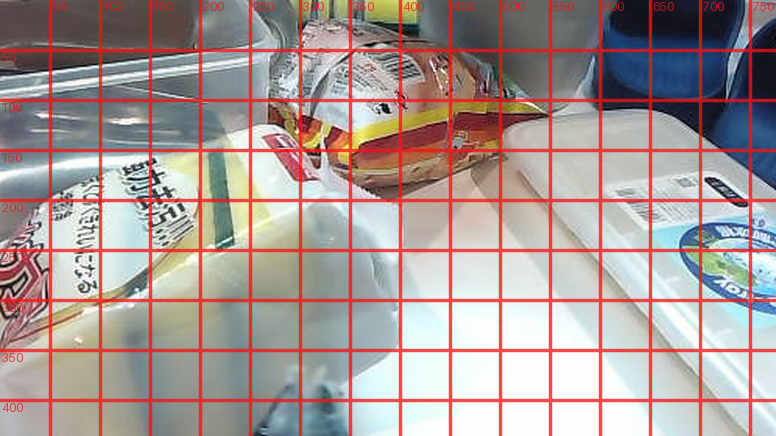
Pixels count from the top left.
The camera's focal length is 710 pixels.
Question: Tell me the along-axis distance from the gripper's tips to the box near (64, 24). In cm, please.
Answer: 33.0 cm

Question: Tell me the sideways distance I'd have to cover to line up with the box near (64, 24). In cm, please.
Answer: 17.0 cm left

